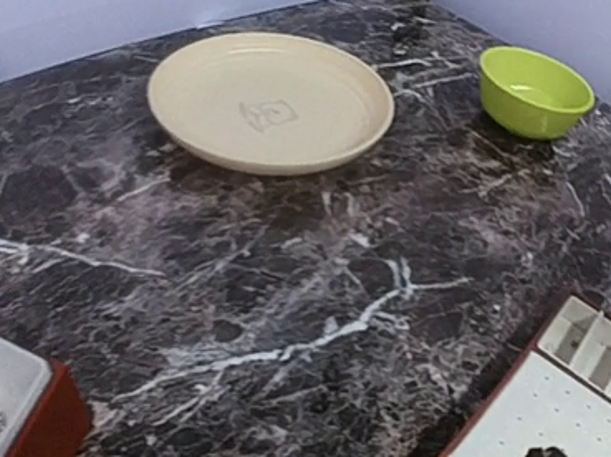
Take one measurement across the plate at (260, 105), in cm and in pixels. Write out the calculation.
Actual size ≈ 19.5 cm
Edges: (149, 104), (393, 104)
Size in pixels = 393 − 149 = 244 px
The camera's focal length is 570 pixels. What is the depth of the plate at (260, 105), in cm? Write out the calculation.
Depth = focal length × actual size ÷ size in pixels = 570 × 19.5 ÷ 244 = 45.6 cm
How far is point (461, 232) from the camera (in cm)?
40.0
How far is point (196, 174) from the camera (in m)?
0.401
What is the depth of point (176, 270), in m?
0.332
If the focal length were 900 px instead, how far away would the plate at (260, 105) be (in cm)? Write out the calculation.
Depth = focal length × actual size ÷ size in pixels = 900 × 19.5 ÷ 244 = 71.9 cm
